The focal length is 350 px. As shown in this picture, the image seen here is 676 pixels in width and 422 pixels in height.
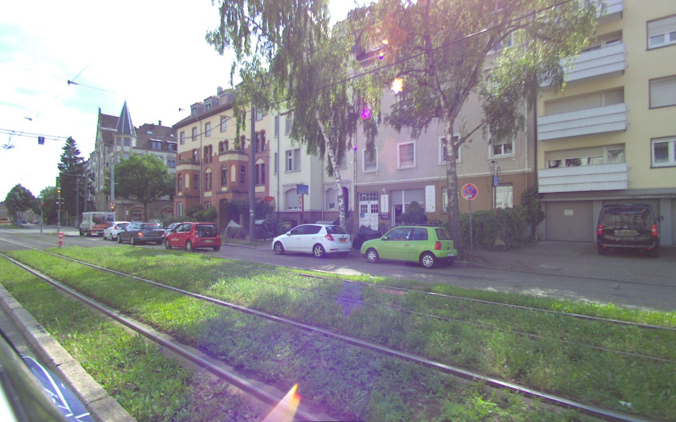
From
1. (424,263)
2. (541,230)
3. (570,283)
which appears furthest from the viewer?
(541,230)

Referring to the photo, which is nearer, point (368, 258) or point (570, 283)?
point (570, 283)

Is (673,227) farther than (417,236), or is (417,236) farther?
(673,227)

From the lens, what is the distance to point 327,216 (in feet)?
101

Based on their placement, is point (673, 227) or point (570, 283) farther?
point (673, 227)

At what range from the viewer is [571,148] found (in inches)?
754

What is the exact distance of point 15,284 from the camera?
319 inches

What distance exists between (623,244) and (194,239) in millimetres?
17847

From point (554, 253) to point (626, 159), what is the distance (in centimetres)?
817

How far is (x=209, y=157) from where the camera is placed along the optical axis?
44747mm

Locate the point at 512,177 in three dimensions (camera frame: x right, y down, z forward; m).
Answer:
(10.66, -1.84, 20.81)

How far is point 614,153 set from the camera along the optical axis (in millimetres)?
22081

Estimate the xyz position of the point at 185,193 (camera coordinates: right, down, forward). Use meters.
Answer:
(-18.75, -2.00, 44.81)

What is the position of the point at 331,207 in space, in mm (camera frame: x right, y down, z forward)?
(-92, -189, 31343)

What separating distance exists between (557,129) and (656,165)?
4.50m

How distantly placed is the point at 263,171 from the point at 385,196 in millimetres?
15823

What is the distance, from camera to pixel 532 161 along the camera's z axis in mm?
20157

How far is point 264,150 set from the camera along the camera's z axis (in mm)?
40482

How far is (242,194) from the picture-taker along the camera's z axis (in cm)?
3819

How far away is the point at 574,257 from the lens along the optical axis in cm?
1347

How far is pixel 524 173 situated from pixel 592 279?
1188 centimetres

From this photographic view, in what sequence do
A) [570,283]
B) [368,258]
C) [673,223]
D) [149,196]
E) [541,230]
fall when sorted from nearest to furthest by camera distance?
[570,283] < [368,258] < [673,223] < [541,230] < [149,196]

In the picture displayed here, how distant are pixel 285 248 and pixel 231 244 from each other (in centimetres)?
815
